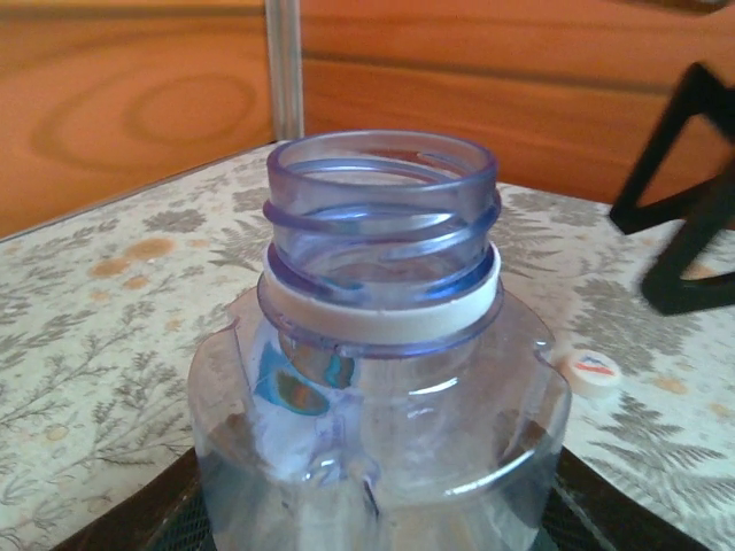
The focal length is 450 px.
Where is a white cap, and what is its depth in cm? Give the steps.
Location: (593, 375)
Edge pixels: (563, 374), (621, 374)
Size in pixels = 621 - 563 = 58 px
Real size: about 3.5 cm
Depth = focal length * real size / size in pixels = 450 * 3.5 / 58 = 27.2 cm
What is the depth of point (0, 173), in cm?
43.1
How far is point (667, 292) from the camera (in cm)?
14.5
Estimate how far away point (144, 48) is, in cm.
51.8
